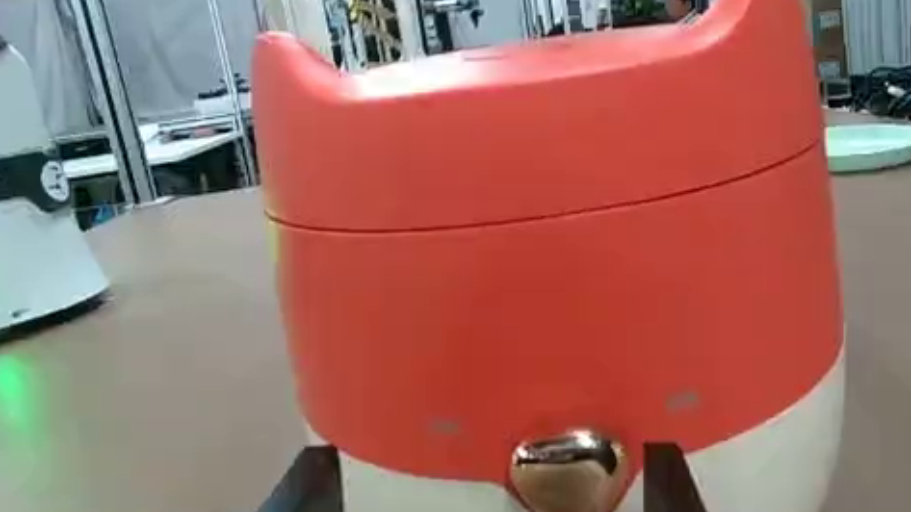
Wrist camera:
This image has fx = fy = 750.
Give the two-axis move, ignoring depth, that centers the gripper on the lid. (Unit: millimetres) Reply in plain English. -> Move 10 mm right and 69 mm up.
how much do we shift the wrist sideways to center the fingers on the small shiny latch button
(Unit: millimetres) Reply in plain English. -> Something like 15 mm right.
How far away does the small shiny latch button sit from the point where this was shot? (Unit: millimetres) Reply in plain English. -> I'd estimate 165 mm.
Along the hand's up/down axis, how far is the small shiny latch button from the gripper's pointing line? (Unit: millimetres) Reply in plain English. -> Offset is 8 mm down.
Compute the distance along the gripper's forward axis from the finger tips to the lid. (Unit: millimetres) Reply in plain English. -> Approx. 7 mm.
